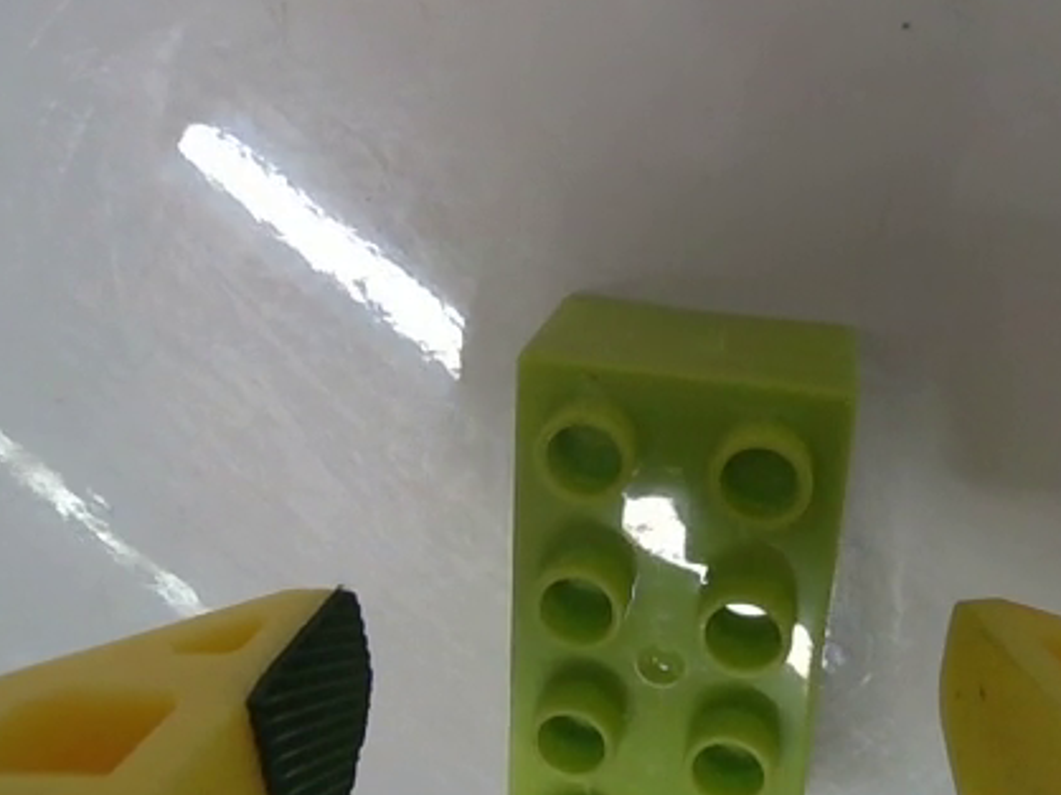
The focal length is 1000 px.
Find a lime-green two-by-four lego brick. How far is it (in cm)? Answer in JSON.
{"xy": [681, 610], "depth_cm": 9.8}
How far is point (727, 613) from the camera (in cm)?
9.7
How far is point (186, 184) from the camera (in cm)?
11.6
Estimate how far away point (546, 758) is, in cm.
10.2
